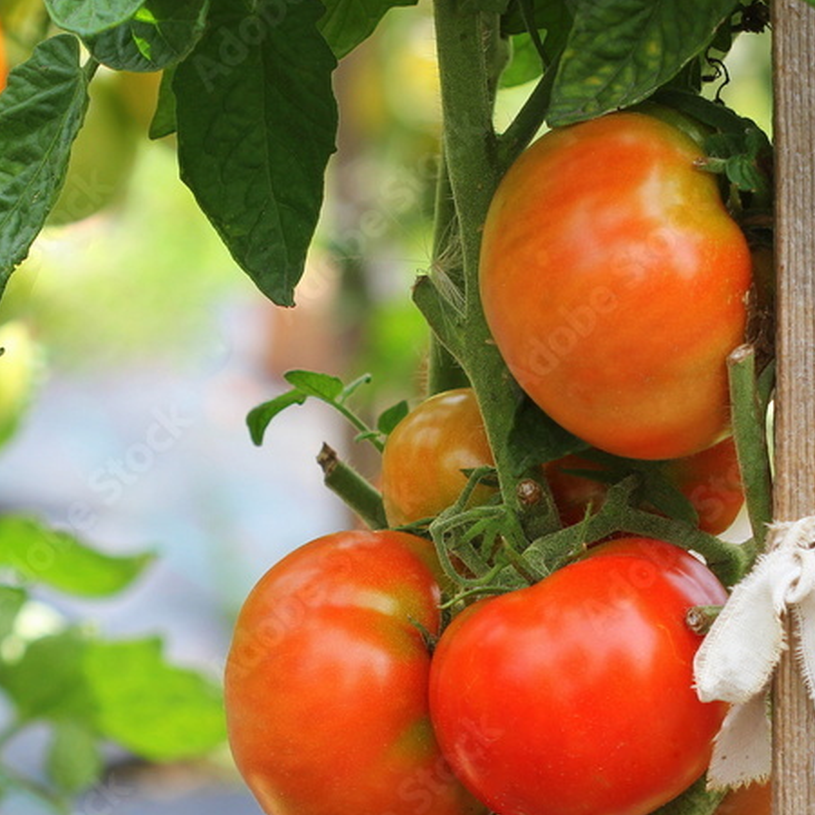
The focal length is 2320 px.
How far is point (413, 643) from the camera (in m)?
0.589
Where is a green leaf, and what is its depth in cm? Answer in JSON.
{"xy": [17, 174], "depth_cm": 55.9}
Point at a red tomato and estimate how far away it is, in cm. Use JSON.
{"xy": [618, 287], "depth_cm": 53.6}
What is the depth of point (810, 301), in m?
0.541
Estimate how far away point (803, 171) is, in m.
0.538
